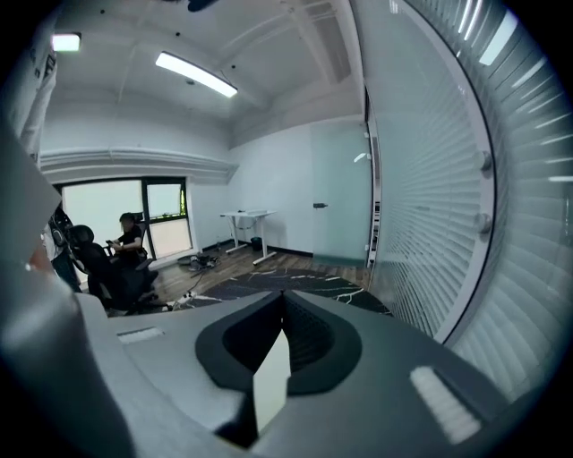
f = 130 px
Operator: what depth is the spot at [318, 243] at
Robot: The distance from the camera to the spot at [318, 243] is 231 cm.
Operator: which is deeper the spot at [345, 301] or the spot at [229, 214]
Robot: Between the spot at [229, 214] and the spot at [345, 301], the one that lies farther from the camera is the spot at [229, 214].
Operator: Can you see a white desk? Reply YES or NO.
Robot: YES
